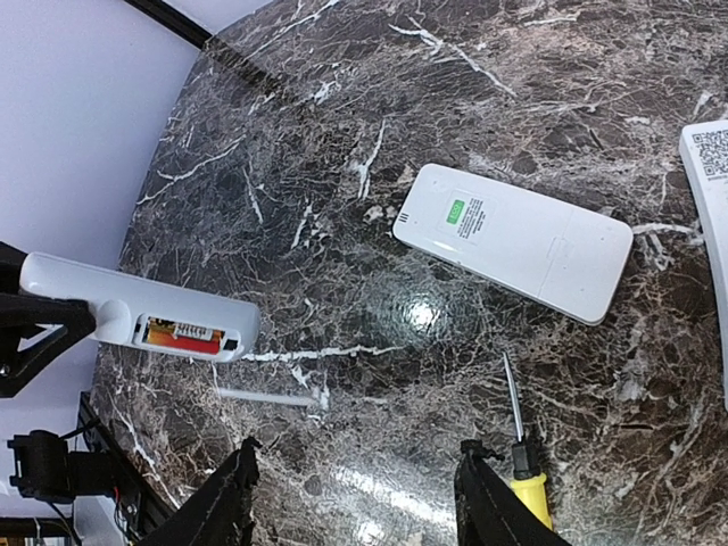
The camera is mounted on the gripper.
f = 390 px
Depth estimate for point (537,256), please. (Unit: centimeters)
18.7

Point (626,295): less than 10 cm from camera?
No.

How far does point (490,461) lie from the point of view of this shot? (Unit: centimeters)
18.8

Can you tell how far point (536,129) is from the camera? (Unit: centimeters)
21.9

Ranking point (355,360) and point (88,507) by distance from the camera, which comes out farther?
point (88,507)

